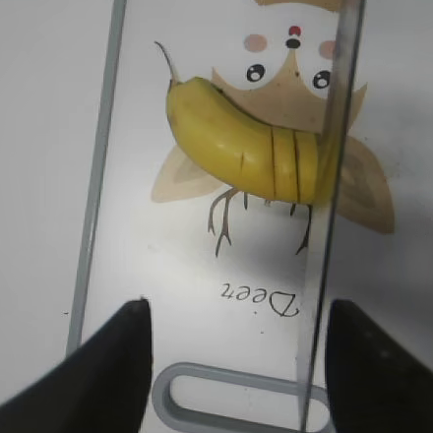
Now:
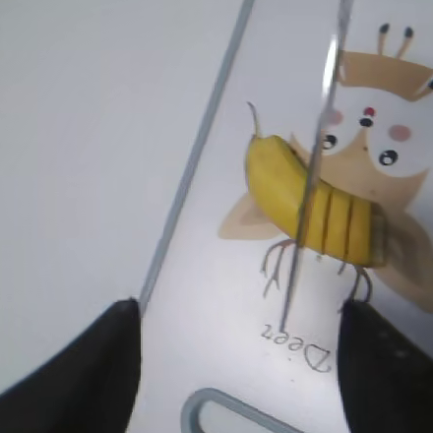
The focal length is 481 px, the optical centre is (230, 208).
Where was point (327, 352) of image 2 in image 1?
[292, 296]
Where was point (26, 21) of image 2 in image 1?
out of view
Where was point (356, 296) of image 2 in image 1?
[312, 236]
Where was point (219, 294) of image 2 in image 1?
[168, 262]
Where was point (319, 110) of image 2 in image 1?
[239, 38]
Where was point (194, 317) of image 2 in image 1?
[144, 292]
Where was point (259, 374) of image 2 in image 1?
[227, 335]
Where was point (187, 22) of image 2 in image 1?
out of view
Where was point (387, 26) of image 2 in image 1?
out of view
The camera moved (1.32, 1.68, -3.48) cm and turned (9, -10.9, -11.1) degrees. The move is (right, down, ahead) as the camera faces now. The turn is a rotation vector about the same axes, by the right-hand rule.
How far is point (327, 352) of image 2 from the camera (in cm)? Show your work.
In image 1: (292, 296)
Lens distortion: small
With the camera's turn undone = (292, 296) rotated by (-9, 10.9, 11.1) degrees = (365, 403)
Shift in y = 403 - 352 = 51 px
Pixels from centre = 403 - 208 = 195 px
Depth = (focal length * move down - pixels from centre * move ahead) / shift = (481 * 1.68 - 195 * (-3.48)) / 51 = (808.08 - (-678.6)) / 51 = 1486.68 / 51 = 29.2 cm
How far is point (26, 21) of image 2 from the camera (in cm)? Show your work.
In image 1: out of view, so can't triangulate
Estimated depth ≈ 37.2 cm
